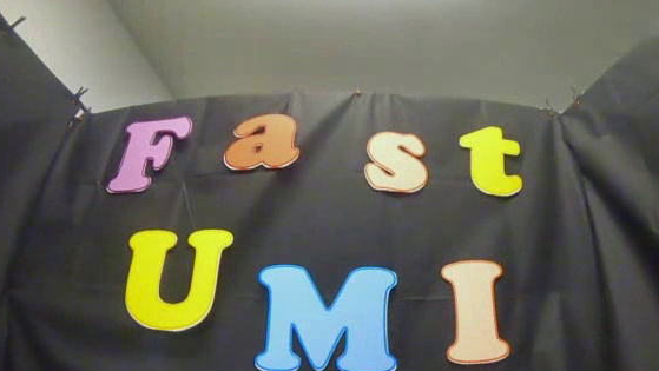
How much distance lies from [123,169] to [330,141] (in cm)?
69.2

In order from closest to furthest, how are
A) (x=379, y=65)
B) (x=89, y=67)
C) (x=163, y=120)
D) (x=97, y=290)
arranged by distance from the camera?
(x=97, y=290)
(x=163, y=120)
(x=89, y=67)
(x=379, y=65)

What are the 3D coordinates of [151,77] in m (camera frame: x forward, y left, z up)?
(2.722, 1.412, 1.072)

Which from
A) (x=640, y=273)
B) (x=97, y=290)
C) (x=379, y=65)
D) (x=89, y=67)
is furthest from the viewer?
(x=379, y=65)

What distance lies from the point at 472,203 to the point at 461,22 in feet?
6.018

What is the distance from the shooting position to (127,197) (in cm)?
108.5

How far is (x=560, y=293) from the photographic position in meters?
0.830

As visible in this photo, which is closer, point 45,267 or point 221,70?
point 45,267

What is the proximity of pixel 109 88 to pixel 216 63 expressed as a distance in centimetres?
86.1

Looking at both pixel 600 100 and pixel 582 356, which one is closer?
pixel 582 356

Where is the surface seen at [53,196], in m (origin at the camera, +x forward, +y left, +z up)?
(1.119, 0.996, 0.041)

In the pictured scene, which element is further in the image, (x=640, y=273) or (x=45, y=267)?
(x=45, y=267)

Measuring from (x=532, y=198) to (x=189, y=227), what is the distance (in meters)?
0.997

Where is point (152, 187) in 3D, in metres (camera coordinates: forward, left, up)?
(1.101, 0.549, 0.022)

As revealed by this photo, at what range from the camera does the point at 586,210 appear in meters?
0.937

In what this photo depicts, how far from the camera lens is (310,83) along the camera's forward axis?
118.61 inches

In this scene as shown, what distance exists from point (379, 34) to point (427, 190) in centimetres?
188.3

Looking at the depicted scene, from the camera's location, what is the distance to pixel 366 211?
3.369ft

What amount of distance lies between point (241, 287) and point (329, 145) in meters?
0.545

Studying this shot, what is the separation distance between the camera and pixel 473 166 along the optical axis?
1100 mm

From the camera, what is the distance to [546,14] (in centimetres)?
192.8

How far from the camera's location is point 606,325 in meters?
0.719

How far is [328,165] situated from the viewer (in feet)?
3.676
